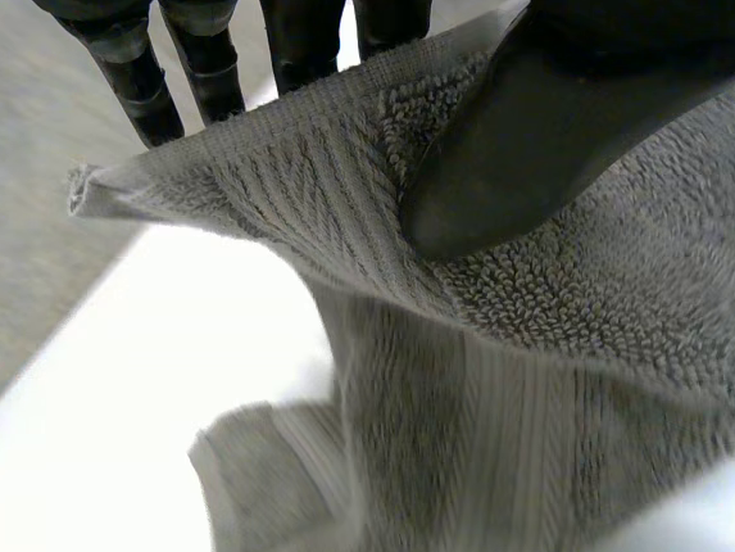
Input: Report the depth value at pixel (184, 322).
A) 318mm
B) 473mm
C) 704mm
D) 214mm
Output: B
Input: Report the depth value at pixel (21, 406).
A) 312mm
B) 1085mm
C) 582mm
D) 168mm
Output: C
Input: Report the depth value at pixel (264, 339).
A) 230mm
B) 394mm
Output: B
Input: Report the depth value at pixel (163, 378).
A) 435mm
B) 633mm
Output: A
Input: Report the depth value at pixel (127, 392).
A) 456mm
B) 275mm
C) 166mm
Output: A
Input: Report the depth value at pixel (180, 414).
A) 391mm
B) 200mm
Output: A
